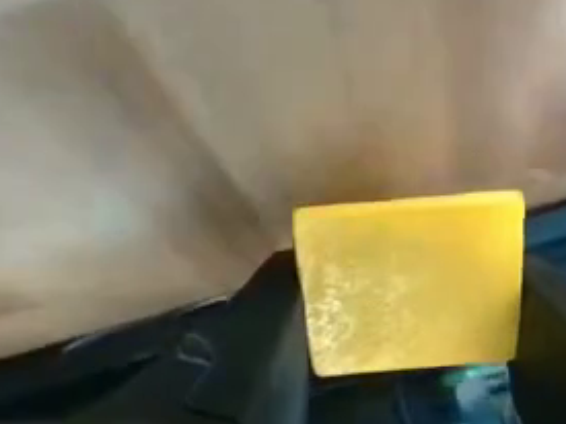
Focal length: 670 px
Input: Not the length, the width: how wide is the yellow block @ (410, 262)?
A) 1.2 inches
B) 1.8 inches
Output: A
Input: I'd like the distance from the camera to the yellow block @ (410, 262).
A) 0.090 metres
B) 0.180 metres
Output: A
